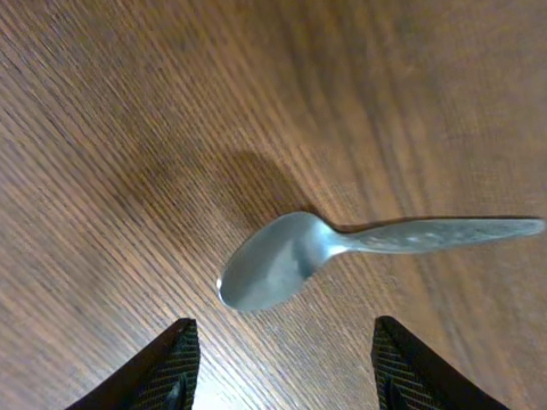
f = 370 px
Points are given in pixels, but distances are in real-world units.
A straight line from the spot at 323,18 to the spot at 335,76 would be 17 millimeters long.
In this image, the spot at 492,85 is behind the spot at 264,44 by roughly 23 millimeters.
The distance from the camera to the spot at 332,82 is 112 millimeters.
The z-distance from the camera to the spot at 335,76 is 111 millimeters.
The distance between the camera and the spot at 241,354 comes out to 125 millimeters.
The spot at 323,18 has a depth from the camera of 107 millimeters.
